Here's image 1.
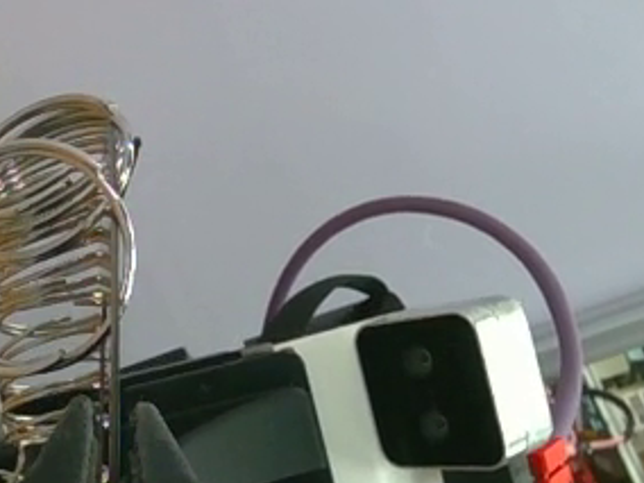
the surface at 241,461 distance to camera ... 24.8cm
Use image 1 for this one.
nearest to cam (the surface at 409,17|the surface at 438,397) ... The surface at 438,397
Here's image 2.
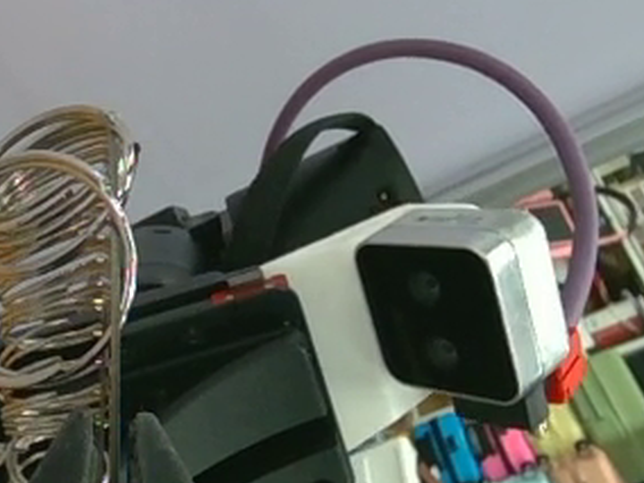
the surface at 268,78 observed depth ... 75.8cm
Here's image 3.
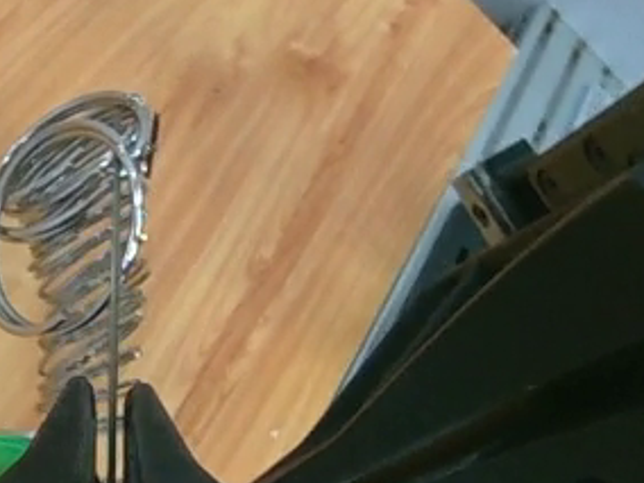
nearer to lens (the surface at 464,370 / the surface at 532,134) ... The surface at 464,370
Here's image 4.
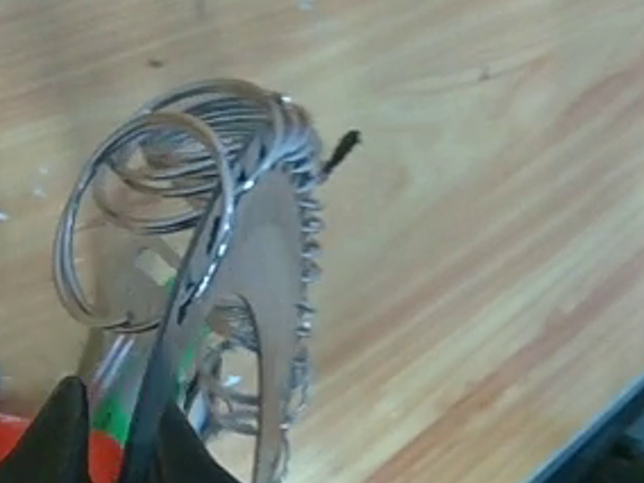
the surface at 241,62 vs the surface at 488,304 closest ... The surface at 241,62
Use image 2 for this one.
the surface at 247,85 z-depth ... 75.9cm
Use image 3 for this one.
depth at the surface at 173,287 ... 49.2cm
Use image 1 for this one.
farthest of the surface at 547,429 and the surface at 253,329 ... The surface at 253,329
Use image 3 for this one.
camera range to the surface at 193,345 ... 48.7cm
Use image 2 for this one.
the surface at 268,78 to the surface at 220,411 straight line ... 55.4cm
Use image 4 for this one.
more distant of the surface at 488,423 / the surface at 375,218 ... The surface at 488,423
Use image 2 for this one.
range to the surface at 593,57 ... 79.2cm
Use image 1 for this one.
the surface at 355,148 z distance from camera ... 75.7cm
